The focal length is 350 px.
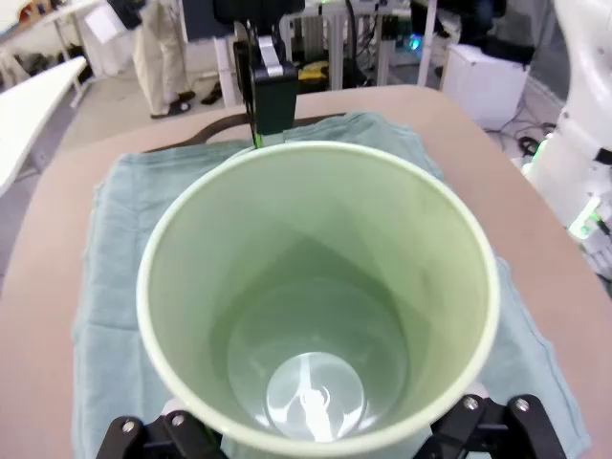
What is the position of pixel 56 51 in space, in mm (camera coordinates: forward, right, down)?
(2345, -2362, -1758)

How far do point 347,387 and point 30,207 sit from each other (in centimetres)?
42.0

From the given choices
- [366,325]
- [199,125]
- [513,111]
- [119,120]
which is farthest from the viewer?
[119,120]

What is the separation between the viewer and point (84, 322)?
0.217 meters

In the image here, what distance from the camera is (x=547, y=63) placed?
2347 mm

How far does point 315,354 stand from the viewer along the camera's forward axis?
180 mm

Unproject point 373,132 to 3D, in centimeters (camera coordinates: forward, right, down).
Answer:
(34.9, 7.2, -10.9)

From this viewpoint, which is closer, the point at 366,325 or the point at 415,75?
the point at 366,325

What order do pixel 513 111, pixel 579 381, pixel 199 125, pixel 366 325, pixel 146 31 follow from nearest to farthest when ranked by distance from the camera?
pixel 366 325 < pixel 579 381 < pixel 199 125 < pixel 146 31 < pixel 513 111

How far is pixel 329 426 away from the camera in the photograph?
159 millimetres

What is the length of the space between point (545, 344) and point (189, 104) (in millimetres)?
2341

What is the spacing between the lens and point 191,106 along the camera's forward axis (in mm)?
2124

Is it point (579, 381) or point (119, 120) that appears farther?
point (119, 120)

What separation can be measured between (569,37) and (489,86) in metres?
1.633

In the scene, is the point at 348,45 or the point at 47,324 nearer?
the point at 47,324

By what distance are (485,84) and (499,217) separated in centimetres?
182.4

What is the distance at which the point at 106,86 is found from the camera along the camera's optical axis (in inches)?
100.86

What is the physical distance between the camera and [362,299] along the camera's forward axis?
0.154 meters

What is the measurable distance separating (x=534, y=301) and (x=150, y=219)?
0.348m

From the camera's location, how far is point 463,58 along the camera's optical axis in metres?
1.585

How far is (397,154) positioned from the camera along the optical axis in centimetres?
32.9

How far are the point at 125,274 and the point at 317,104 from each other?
0.321 meters

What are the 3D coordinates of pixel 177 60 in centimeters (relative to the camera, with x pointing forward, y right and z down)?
(193.2, -82.0, -112.6)
